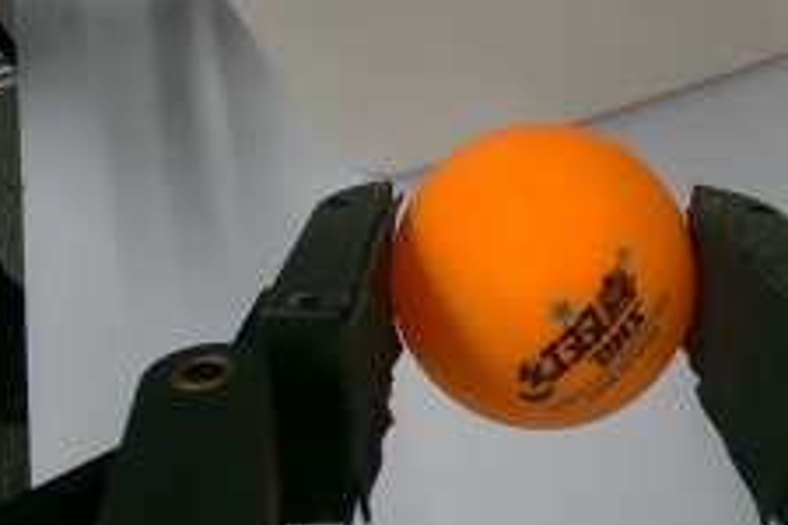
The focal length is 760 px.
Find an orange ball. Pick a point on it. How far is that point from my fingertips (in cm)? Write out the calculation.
Where the fingertips would meet: at (524, 229), depth ≈ 11.2 cm
Orange ball: at (541, 274), depth ≈ 8.4 cm
Ahead = object depth - fingertip depth = 8.4 - 11.2 = -2.8 cm
Right of the fingertips ≈ 0.0 cm
Down from the fingertips ≈ 0.3 cm
Distance = sqrt(ahead^2 + right^2 + down^2) = sqrt((-2.8)^2 + 0.0^2 + 0.3^2) = 2.8 cm
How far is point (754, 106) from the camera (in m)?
0.32
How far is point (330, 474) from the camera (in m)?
0.07
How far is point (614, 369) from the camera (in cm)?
8.7
